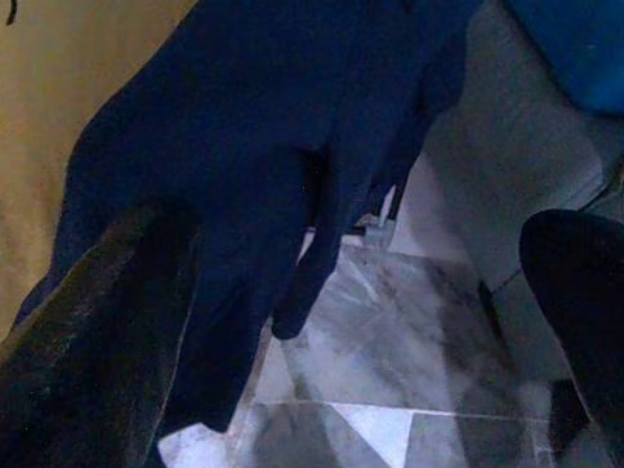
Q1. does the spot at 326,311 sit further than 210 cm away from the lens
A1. Nope

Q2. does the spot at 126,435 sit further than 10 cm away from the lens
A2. Nope

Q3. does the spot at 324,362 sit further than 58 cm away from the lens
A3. Yep

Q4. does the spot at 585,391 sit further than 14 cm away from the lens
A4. Nope

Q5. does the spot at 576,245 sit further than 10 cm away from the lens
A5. Nope

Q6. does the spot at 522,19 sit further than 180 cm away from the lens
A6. Nope

